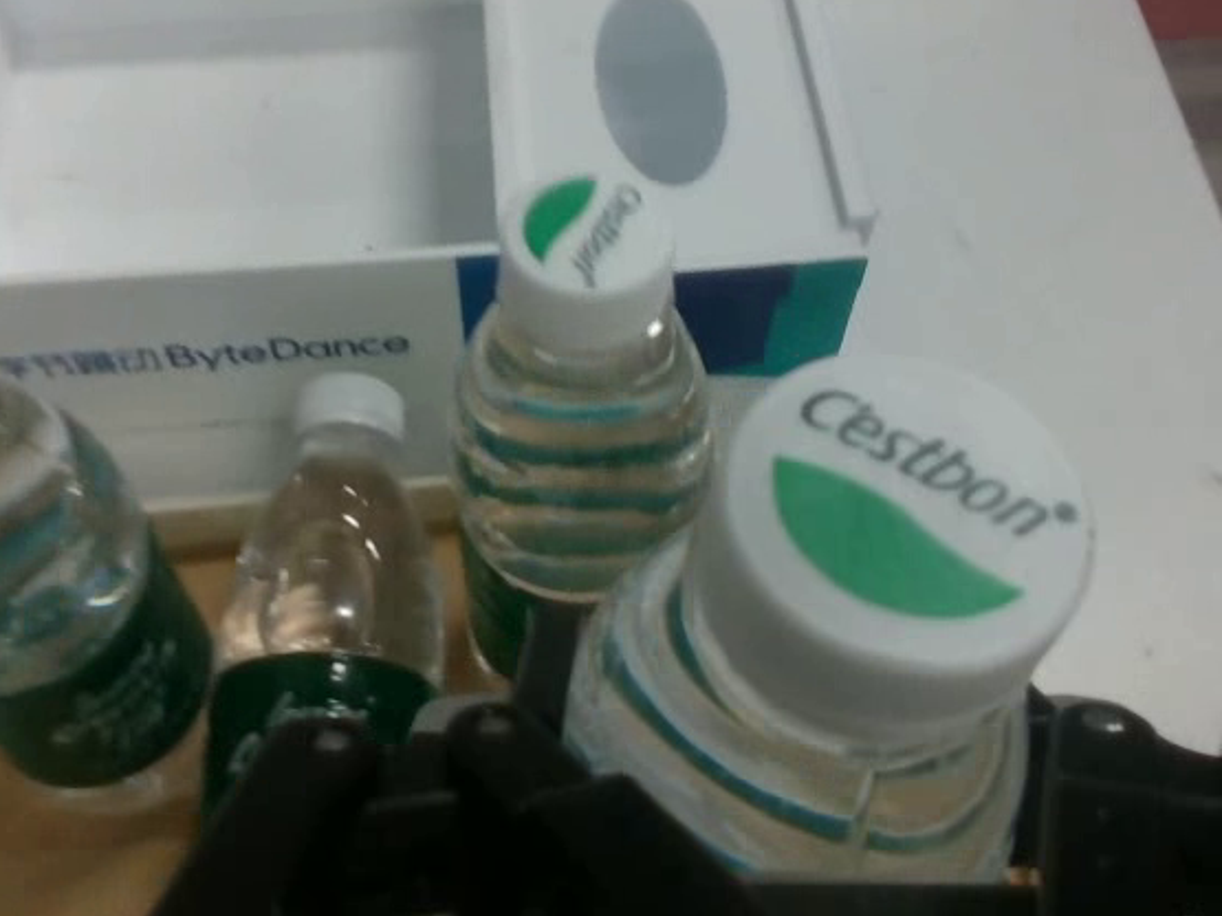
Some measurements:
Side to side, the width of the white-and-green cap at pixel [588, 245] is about 3.3 cm.
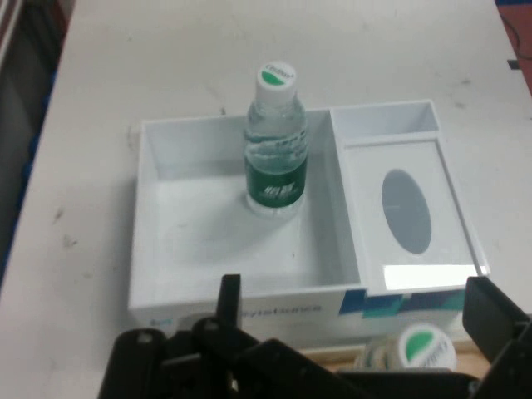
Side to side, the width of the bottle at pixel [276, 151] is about 5.6 cm.
